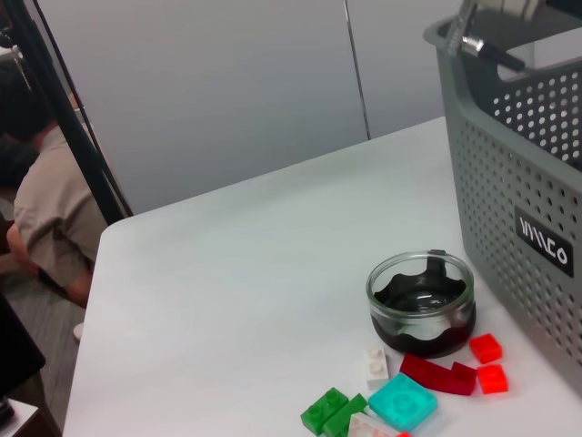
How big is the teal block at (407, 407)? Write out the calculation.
Physical span: about 3.1 cm
Opposite edges: (386, 385), (421, 421)
Span in the image = sqrt((421 - 386)^2 + (421 - 385)^2) = 50 px
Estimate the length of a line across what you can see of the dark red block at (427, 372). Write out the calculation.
Physical span: about 4.8 cm
Opposite edges: (400, 368), (474, 381)
Span in the image = sqrt((474 - 400)^2 + (381 - 368)^2) = 75 px
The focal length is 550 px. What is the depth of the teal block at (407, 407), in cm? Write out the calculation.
Distance = focal length * physical span / span in the image = 550 * 3.1 / 50 = 34.1 cm
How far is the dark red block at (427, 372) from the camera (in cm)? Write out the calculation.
Distance = focal length * physical span / span in the image = 550 * 4.8 / 75 = 35.2 cm
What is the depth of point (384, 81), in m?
0.779
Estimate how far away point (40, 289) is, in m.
2.116
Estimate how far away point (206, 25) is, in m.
0.721
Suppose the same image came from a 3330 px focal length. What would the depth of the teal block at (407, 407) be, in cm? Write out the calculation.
Distance = focal length * physical span / span in the image = 3330 * 3.1 / 50 = 206.5 cm
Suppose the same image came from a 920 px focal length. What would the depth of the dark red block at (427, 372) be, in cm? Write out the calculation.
Distance = focal length * physical span / span in the image = 920 * 4.8 / 75 = 58.9 cm
